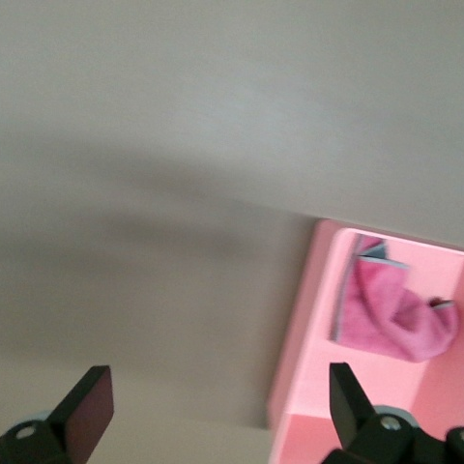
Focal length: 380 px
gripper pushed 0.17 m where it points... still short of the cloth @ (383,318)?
Yes
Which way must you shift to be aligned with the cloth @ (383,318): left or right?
Right
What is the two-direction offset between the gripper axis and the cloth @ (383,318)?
0.204 m right, 0.099 m down
